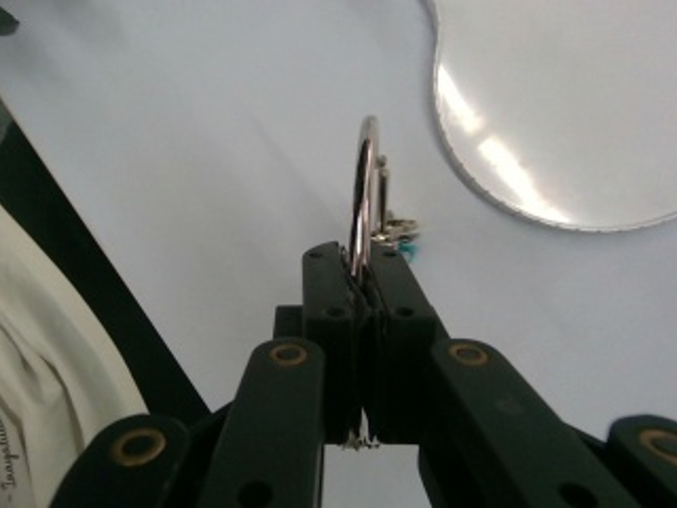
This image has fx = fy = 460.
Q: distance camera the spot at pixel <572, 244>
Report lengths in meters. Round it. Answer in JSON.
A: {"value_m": 0.26}
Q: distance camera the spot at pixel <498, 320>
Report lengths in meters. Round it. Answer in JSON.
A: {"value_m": 0.27}
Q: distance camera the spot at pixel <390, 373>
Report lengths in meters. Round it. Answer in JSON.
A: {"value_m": 0.08}
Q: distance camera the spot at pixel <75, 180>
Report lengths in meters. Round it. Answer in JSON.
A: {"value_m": 0.31}
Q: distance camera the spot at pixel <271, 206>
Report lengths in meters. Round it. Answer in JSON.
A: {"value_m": 0.29}
